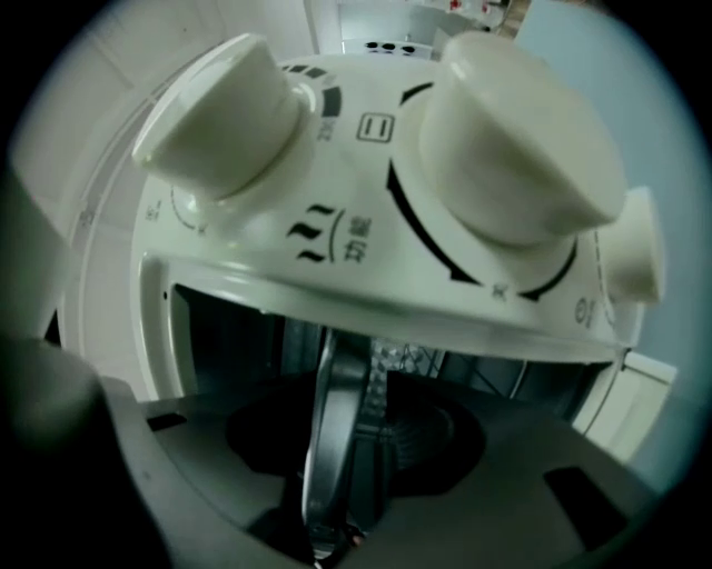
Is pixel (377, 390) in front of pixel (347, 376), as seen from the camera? no
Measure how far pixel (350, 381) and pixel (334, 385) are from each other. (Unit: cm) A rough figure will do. Looks like 1 cm.
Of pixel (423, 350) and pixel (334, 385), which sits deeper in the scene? Pixel (423, 350) lies farther out.
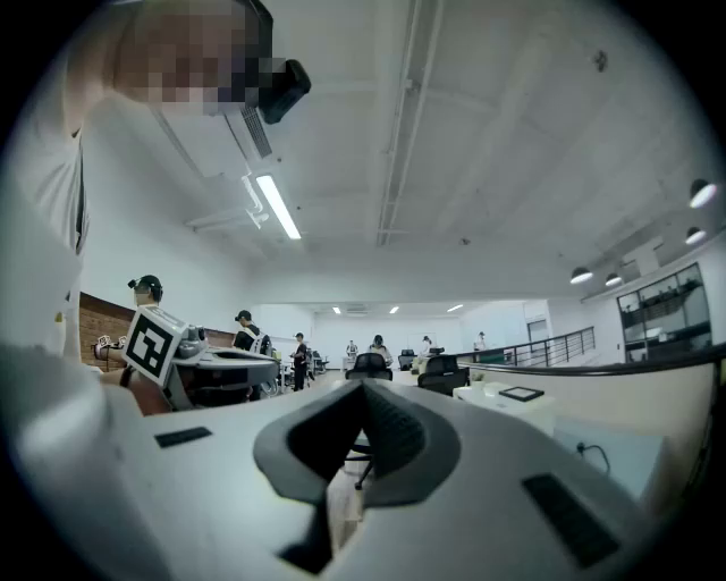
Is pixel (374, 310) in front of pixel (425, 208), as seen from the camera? no
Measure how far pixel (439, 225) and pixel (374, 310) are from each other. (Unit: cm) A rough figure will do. Looks like 288 cm.
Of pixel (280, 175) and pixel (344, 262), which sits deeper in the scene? Pixel (344, 262) lies farther out.
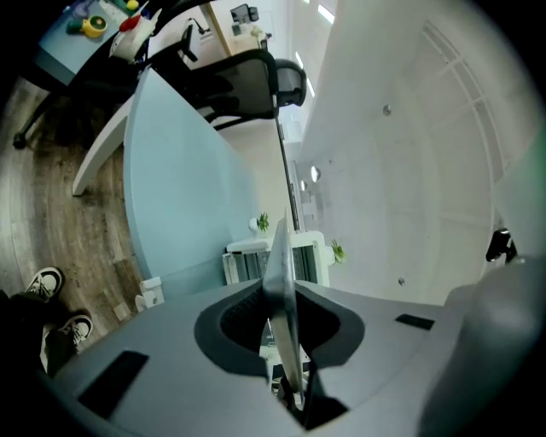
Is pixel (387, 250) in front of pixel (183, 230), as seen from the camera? no
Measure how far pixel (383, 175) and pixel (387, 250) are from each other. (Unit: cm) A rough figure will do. Looks like 188 cm.
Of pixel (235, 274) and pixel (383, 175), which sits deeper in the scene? Pixel (383, 175) lies farther out.
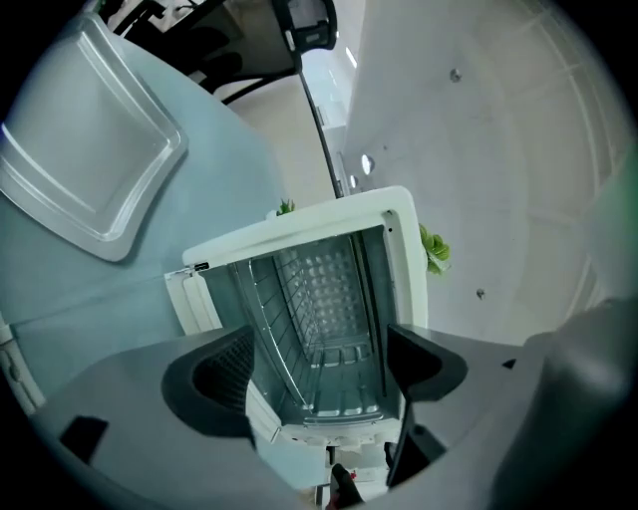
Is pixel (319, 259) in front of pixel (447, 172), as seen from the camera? yes
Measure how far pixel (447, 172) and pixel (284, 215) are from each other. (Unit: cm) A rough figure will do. Looks like 370 cm.
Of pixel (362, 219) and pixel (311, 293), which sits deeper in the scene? Pixel (311, 293) lies farther out.
